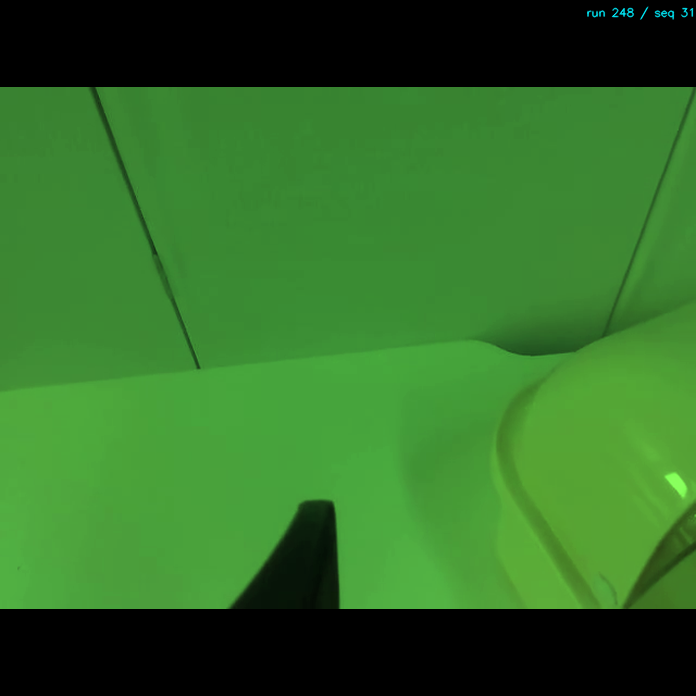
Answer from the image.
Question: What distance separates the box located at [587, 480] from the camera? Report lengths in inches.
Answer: 13.6

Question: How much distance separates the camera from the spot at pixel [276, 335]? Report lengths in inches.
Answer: 24.0

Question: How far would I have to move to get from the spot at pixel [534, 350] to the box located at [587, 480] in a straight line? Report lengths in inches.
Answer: 13.2

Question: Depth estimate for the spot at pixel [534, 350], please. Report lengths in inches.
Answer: 26.3

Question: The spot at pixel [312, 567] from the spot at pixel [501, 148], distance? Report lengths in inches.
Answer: 17.4

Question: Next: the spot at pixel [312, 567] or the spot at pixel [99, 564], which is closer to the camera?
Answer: spot at pixel [312, 567]

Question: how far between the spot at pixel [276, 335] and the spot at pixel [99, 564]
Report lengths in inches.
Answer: 9.4

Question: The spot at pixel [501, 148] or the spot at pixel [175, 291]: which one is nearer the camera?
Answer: spot at pixel [501, 148]

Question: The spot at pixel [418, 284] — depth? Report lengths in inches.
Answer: 22.7

